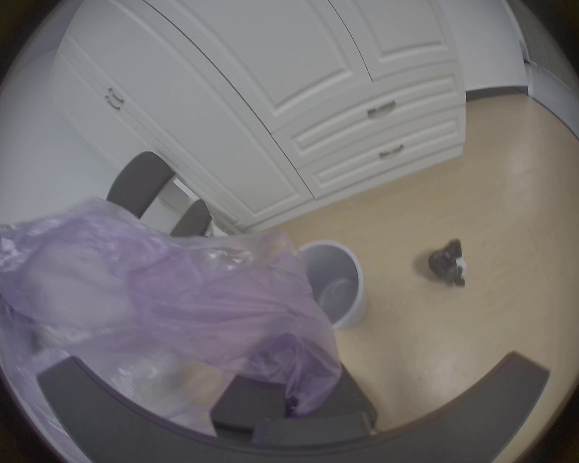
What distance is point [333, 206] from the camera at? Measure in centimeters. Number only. 79.1
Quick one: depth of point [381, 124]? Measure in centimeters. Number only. 46.7
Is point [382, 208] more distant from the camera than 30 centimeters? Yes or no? Yes
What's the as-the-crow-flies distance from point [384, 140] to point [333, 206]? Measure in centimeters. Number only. 38.4
